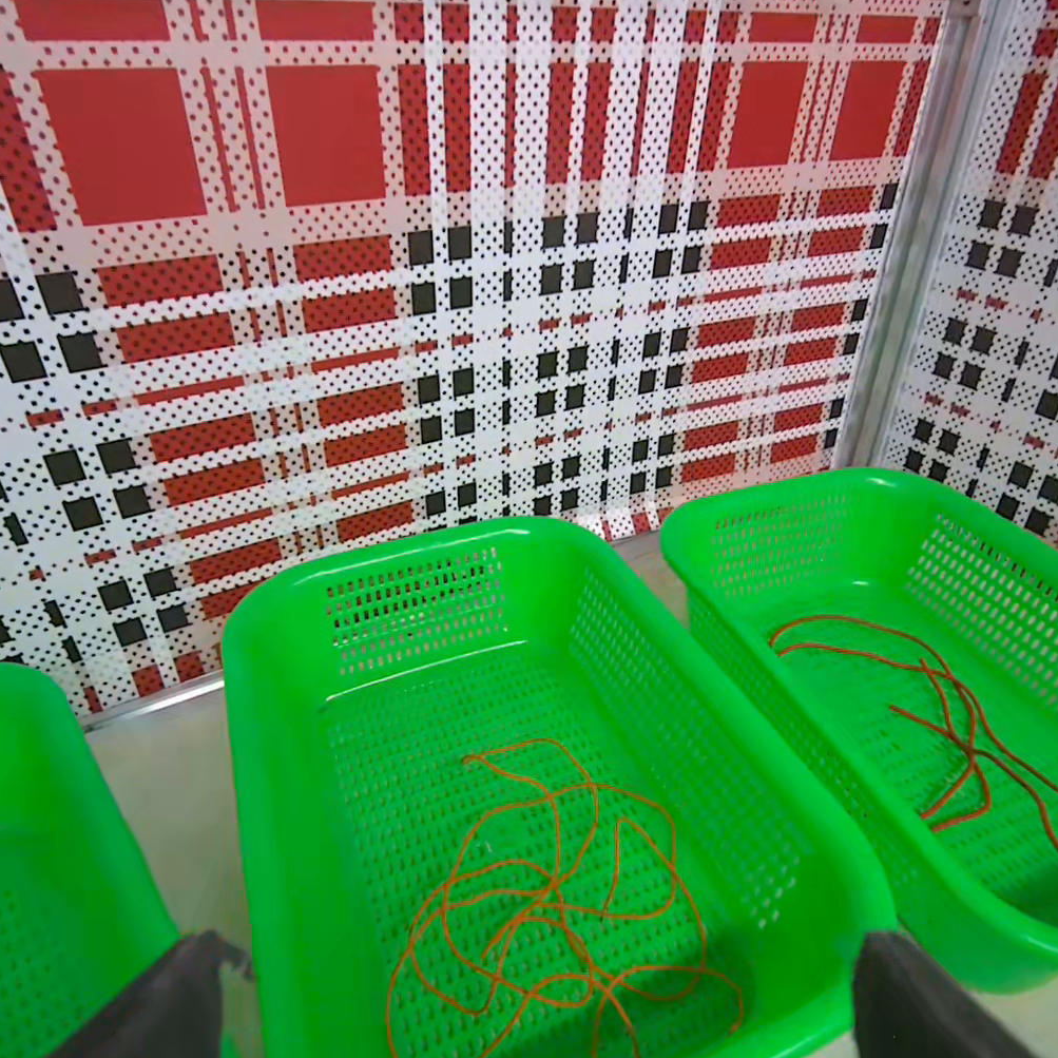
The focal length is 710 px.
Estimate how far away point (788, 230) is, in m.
0.66
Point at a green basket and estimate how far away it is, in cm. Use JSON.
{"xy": [427, 650], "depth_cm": 55.1}
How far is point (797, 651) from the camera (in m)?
0.57
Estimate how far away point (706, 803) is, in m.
0.42
